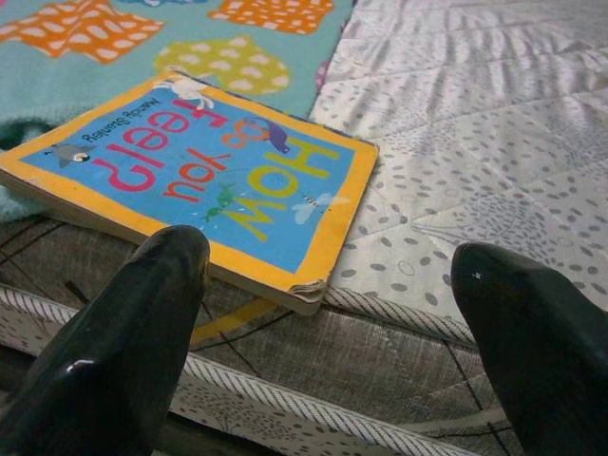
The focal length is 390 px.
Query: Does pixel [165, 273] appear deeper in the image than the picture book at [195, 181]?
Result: No
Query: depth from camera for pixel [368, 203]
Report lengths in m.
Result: 0.264 m
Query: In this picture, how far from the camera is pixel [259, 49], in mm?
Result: 413 mm
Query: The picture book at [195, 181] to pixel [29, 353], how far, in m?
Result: 0.237 m
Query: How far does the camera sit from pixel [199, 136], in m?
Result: 0.268 m
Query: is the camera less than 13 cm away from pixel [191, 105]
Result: No
